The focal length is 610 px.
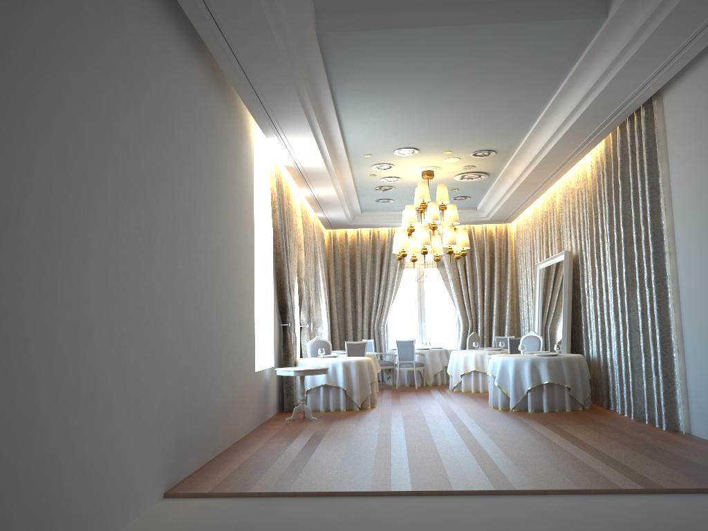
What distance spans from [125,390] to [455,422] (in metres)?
5.29

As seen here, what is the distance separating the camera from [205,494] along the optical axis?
5.04 meters

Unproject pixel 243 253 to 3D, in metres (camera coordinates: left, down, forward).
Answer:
(1.46, -0.16, 8.04)

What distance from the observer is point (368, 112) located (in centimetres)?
852

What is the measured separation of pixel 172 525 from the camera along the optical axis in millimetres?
4320

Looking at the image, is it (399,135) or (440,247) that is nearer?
(399,135)

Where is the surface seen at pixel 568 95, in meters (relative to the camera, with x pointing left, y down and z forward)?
(-2.78, -2.20, 7.93)

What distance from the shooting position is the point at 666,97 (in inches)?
298

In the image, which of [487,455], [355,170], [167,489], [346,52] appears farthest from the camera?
[355,170]

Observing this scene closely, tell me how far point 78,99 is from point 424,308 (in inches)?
530

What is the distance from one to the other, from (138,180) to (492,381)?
7165 mm

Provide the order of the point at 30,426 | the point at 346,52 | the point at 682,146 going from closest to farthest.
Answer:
the point at 30,426
the point at 346,52
the point at 682,146

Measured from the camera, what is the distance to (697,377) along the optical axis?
6.98m

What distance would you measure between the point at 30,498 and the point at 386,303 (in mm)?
13158

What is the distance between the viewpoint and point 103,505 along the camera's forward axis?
4.00 meters

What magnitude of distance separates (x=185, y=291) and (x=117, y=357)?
152 centimetres

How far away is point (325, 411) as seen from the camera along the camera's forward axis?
10060 millimetres

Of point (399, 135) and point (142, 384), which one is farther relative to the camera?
point (399, 135)

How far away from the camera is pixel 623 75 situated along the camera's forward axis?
22.5 feet

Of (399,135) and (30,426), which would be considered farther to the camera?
(399,135)

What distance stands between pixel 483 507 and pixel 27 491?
3071mm

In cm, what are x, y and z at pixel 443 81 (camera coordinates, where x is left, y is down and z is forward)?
(-110, -226, 753)

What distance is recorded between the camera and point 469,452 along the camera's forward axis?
253 inches
